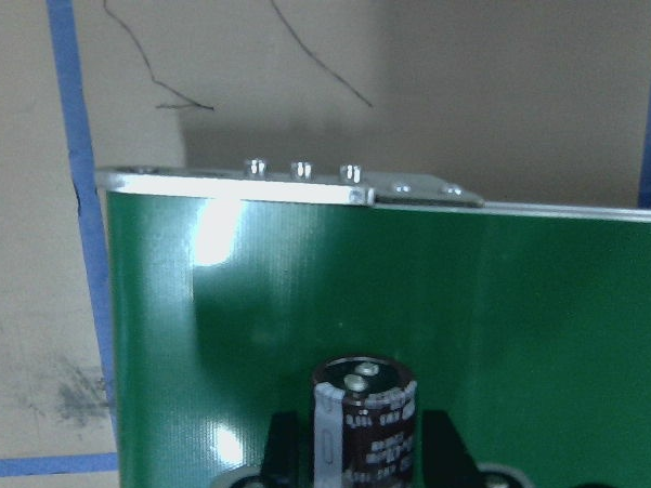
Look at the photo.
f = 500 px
### Tell me how far the end effector's fingertips are from the capacitor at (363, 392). Answer in a sentence.
It measures 3.7 centimeters.

